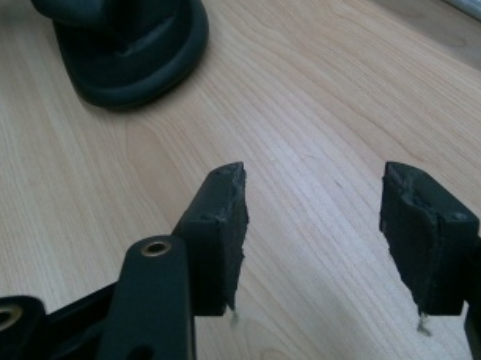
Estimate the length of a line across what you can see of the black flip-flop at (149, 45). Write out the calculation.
Physical size: about 10.9 cm
Edges: (60, 45), (205, 45)
Size in pixels = 205 - 60 = 145 px
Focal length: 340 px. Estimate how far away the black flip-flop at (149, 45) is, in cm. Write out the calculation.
Depth = focal length * physical size / size in pixels = 340 * 10.9 / 145 = 25.6 cm
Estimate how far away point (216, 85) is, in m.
0.243
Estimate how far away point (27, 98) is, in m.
0.258
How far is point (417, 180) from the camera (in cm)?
8.9
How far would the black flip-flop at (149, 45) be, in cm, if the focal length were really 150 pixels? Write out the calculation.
Depth = focal length * physical size / size in pixels = 150 * 10.9 / 145 = 11.3 cm
